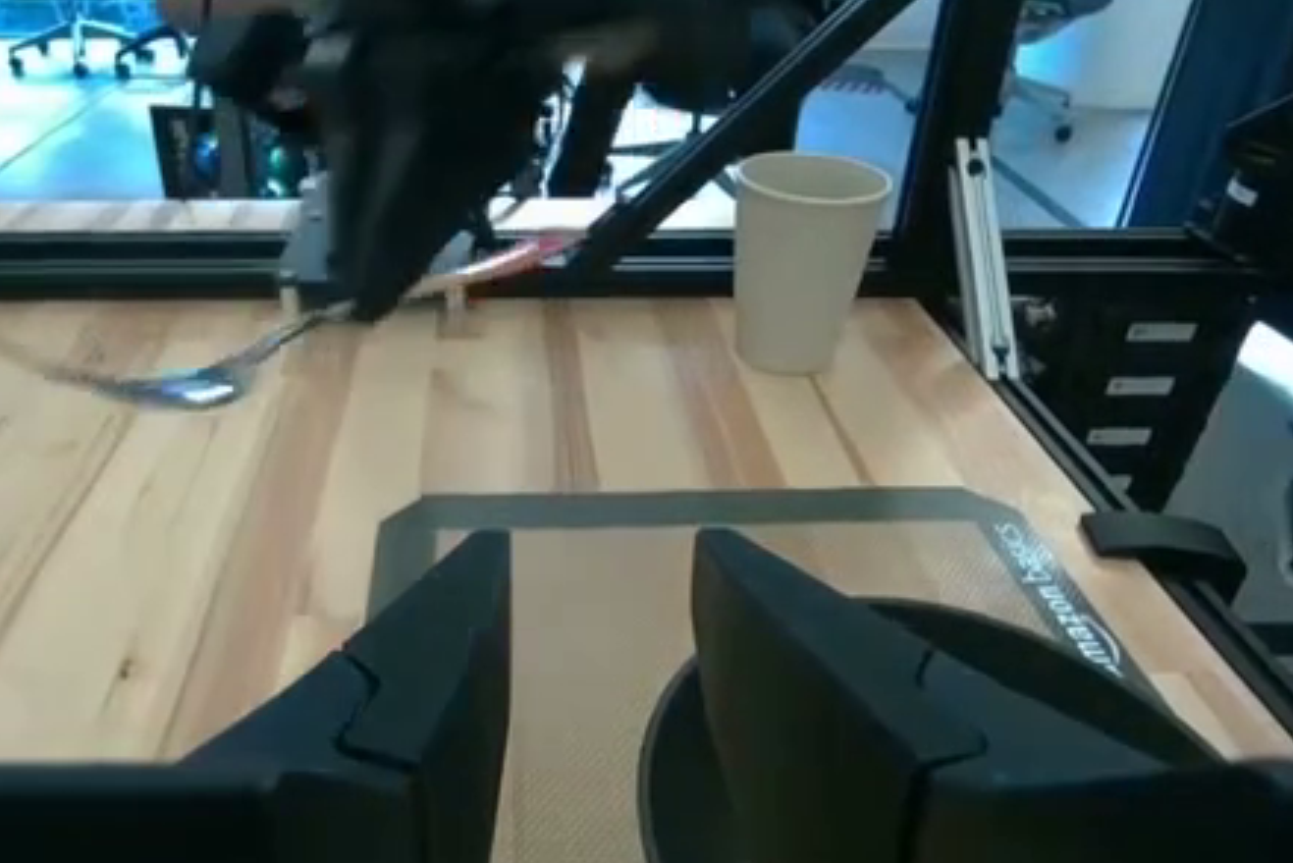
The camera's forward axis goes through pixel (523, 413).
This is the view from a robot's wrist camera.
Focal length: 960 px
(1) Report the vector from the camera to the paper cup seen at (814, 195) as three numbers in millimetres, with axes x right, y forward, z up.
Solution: 166, 541, 123
